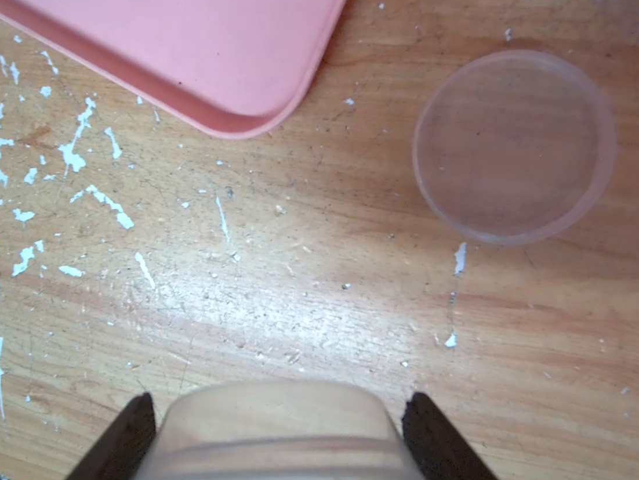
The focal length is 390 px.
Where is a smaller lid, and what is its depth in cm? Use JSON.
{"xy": [515, 142], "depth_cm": 14.4}
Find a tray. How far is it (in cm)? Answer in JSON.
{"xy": [198, 7], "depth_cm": 17.3}
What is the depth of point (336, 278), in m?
0.172
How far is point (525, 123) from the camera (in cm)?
14.2
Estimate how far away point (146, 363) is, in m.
0.206
